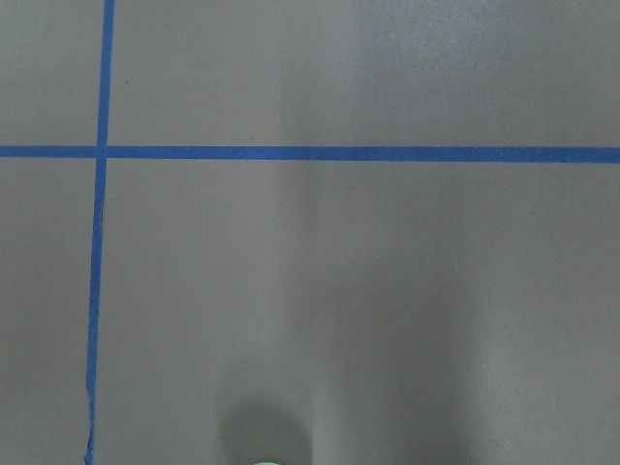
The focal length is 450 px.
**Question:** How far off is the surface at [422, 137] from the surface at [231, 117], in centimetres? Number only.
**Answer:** 14.5

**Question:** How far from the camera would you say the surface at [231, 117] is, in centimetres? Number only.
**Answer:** 34.4

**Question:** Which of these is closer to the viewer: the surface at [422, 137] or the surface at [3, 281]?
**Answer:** surface at [422, 137]

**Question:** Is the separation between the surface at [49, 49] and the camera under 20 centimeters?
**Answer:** No

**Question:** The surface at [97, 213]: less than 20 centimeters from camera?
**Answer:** No

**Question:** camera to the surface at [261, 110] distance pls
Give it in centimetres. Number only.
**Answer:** 33.8

